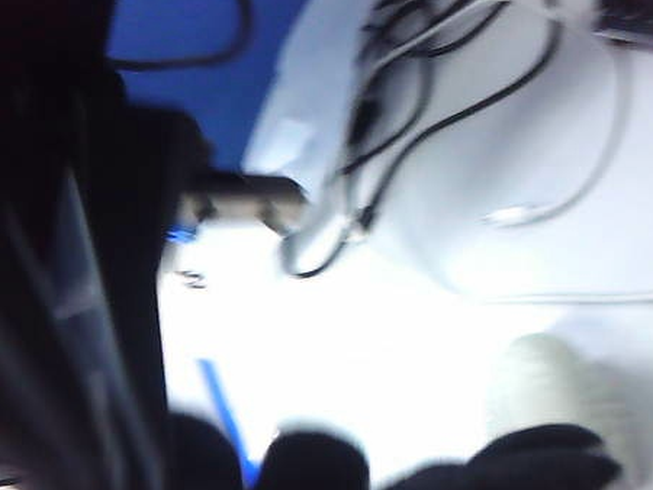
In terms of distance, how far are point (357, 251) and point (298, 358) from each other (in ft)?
0.263

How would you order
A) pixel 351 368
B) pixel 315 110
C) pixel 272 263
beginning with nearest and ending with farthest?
pixel 351 368, pixel 315 110, pixel 272 263

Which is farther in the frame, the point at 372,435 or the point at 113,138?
the point at 372,435

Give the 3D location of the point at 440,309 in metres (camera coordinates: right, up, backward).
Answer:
(0.061, -0.035, -0.352)

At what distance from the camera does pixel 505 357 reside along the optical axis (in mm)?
260

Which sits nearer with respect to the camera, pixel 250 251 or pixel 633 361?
pixel 633 361

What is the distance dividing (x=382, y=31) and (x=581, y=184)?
0.214 metres

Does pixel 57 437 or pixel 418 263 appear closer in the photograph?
pixel 57 437

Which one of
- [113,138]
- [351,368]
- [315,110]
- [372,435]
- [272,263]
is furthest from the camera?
[272,263]

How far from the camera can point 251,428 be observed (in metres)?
0.441

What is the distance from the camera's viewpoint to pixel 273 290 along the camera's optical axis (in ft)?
1.561

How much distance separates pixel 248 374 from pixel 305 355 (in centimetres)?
6.1

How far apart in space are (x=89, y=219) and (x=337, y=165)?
0.318m

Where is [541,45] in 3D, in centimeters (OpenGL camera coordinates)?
(11.8, 10.9, -36.3)

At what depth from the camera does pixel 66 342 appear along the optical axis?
10.1 cm

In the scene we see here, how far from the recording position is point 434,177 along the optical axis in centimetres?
39.0

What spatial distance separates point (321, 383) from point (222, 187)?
0.241 metres

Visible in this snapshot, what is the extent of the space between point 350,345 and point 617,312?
164 mm

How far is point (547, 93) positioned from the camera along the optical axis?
1.141ft

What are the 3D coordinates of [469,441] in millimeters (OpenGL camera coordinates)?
(68, -94, -309)

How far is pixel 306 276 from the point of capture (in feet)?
1.475

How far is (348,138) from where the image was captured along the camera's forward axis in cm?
46.1

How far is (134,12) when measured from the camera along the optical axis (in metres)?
0.463
